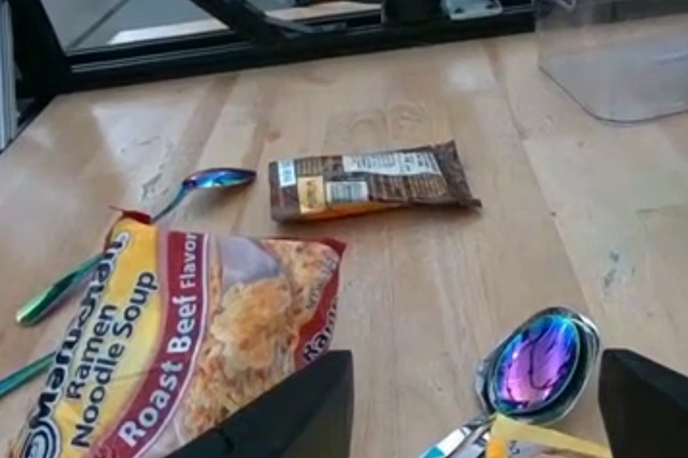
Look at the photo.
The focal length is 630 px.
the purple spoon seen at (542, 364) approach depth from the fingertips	12.0 centimetres
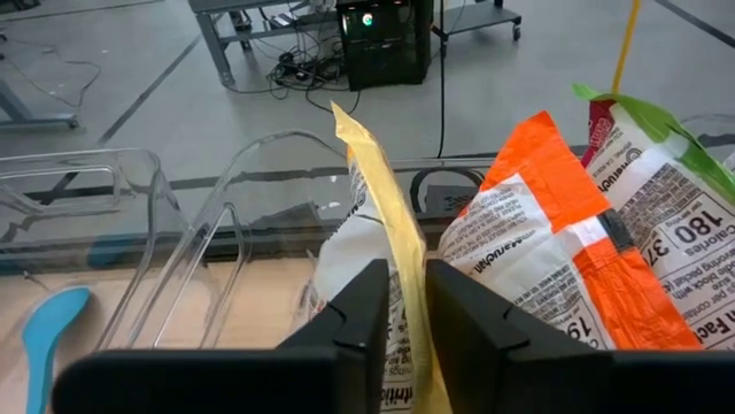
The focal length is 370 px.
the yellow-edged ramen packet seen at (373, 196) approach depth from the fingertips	1.6 centimetres
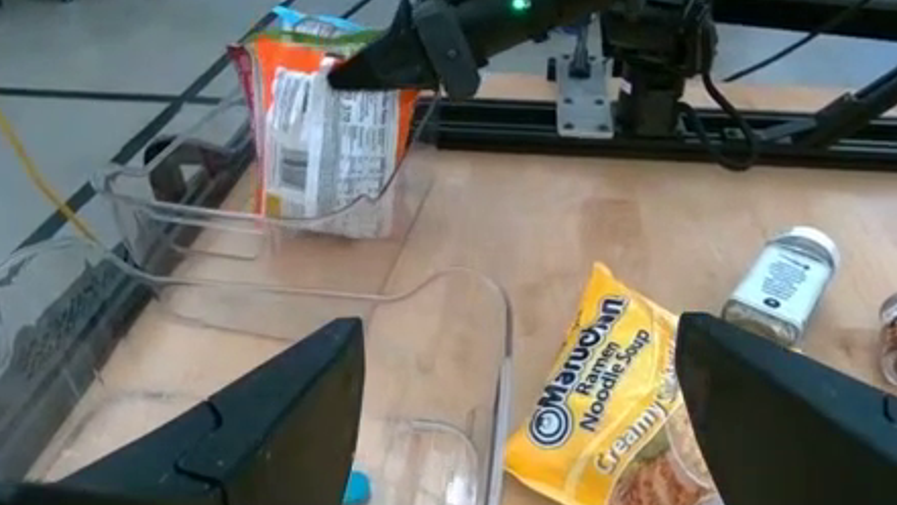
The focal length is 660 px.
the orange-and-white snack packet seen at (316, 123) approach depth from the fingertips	34.7 centimetres
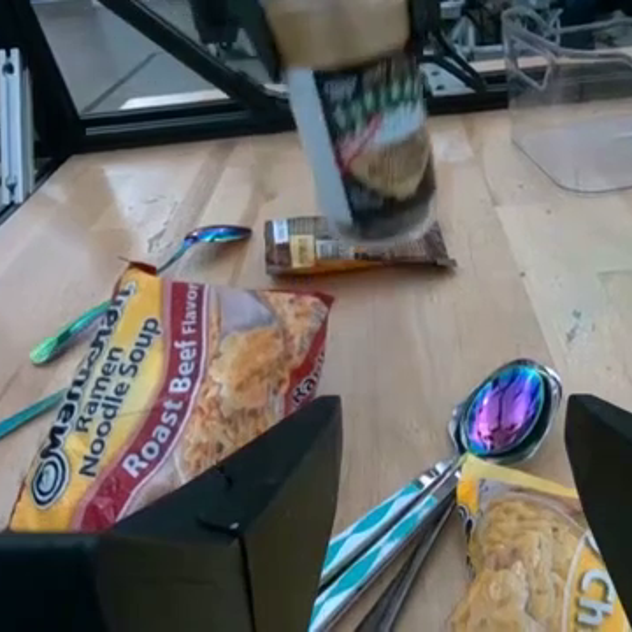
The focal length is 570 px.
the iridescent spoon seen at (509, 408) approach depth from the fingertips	12.3 centimetres
